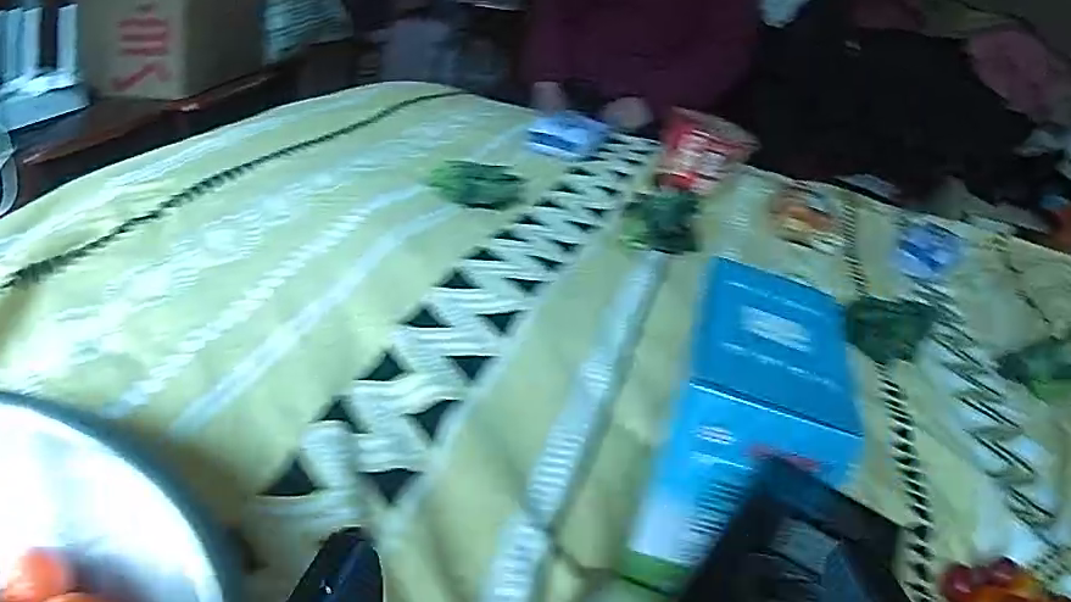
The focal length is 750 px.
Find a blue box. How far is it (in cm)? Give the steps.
Pixel: (770, 385)
Opposite edges: (673, 418), (850, 471)
Apparent size = √((850 − 673)² + (471 − 418)²) = 185 px
Physical size ≈ 8.3 cm
Distance from the camera = focal length × physical size / apparent size = 750 × 8.3 / 185 = 33.6 cm
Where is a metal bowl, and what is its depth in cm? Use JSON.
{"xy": [5, 474], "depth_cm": 27.0}
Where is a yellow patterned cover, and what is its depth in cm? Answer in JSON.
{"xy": [338, 347], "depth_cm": 51.5}
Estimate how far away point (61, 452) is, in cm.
28.1
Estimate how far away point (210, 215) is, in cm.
63.5
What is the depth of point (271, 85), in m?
1.74
